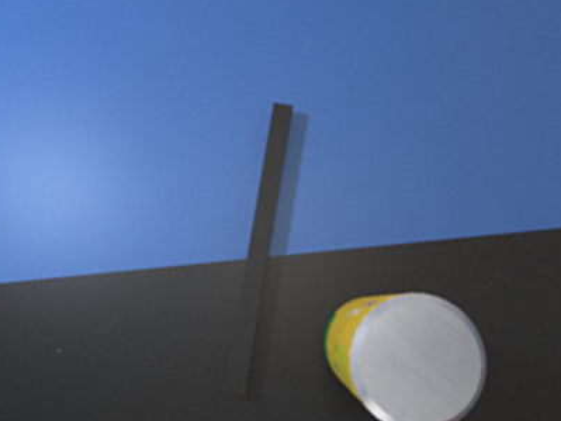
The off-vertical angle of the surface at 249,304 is 90 deg.
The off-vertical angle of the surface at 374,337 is 89 deg.
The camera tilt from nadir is 11 deg.
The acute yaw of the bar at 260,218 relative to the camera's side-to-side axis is 81 deg.
